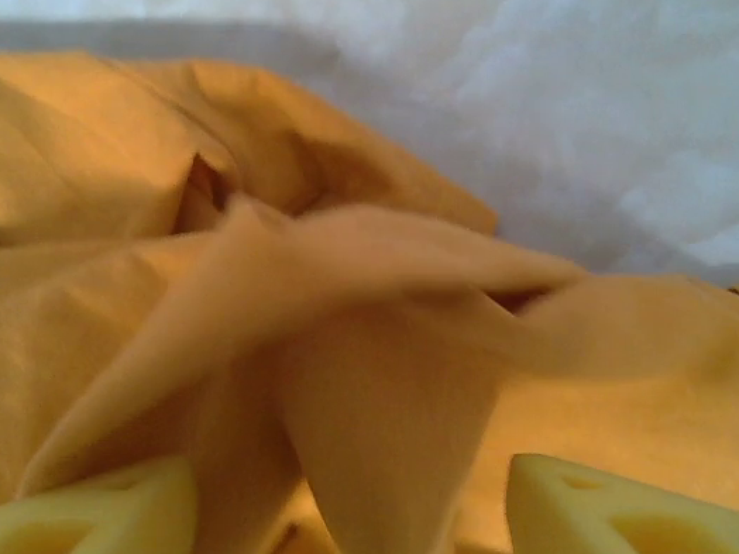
> Compared with the point at 608,14, is the point at 109,172 closer to the camera? Reply YES or NO.
YES
> I'd like the distance from the camera to the point at 298,169. [centimeters] Round it.
17 centimeters
> Which is more close to camera, the point at 212,138 or the point at 16,2?
the point at 212,138
> What's the distance from my viewpoint to the point at 449,213? [centimeters] Round it.
18 centimeters
> distance from the point at 109,172 to the point at 16,2? [centimeters] Round it.
12 centimeters
> what is distance of the point at 65,487 to the camera
[centimeters] Round it.
8 centimeters
> What is the distance between the point at 65,487 and the point at 449,213, measured point to point? [centimeters] Round it.
13 centimeters
> How far apart are the point at 608,14 and the point at 298,169 in real space, point to point? [centimeters] Round it.
12 centimeters
